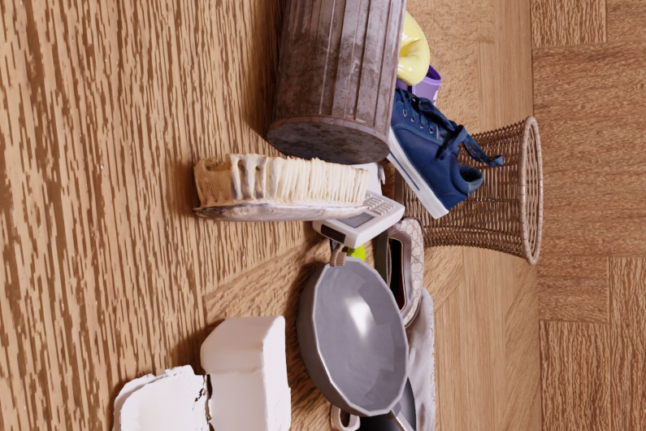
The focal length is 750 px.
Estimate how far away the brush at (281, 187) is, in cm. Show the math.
Opposite edges: (195, 187), (367, 187)
Real span across the view ≈ 16.0 cm
Apparent span = 367 - 195 = 172 px
Depth = focal length · real span / apparent span = 750 · 16.0 / 172 = 69.8 cm
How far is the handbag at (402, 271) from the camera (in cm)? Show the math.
Opposite edges: (404, 217), (404, 326)
Real span across the view ≈ 14.9 cm
Apparent span = 326 - 217 = 109 px
Depth = focal length · real span / apparent span = 750 · 14.9 / 109 = 102.5 cm
